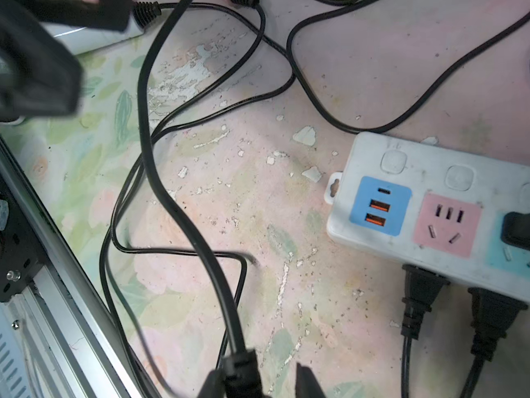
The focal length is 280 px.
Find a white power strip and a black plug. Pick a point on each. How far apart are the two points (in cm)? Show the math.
White power strip: pixel (422, 201), depth ≈ 18.8 cm
Black plug: pixel (496, 309), depth ≈ 17.2 cm
Offset in the image plane ≈ 7.3 cm
Depth offset = 18.8 - 17.2 = 1.6 cm
Total distance = sqrt(offset in the image plane^2 + depth offset^2) = sqrt(7.3^2 + 1.6^2) = 7.5 cm
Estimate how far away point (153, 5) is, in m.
0.317
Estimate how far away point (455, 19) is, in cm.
23.7
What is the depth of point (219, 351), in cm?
23.4
